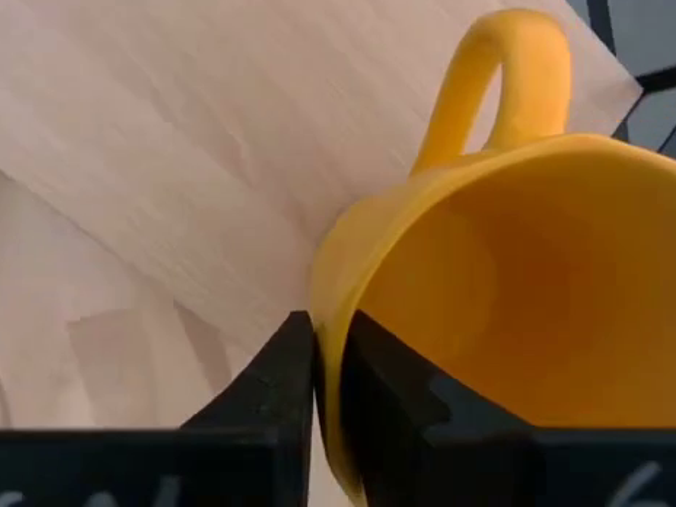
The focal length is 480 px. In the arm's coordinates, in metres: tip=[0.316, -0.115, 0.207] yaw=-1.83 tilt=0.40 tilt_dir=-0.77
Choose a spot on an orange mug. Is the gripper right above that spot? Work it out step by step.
Orange mug: pixel (523, 260)
Where the gripper would land: (274, 294)
Gap right in the image ≈ 0.069 m
Gap up in the image ≈ 0.014 m
Image right, in the arm's axes = (cos(yaw), sin(yaw)) = (cos(-1.83), sin(-1.83)) = (-0.256, -0.967)
Image up, in the arm's axes = (-sin(yaw), cos(yaw)) = (0.967, -0.256)
Move = gap right × image right + gap up × image up = 0.069 × (-0.256, -0.967) + 0.014 × (0.967, -0.256) = (-0.004, -0.070) m
Target = tip + move = (0.316, -0.115) + (-0.004, -0.070) = (0.312, -0.185) m
Length of the move = √((-0.004)² + (-0.070)²) = 0.070 m
Lined up (within 0.02 m)? 0.070 ≥ 0.02, so no
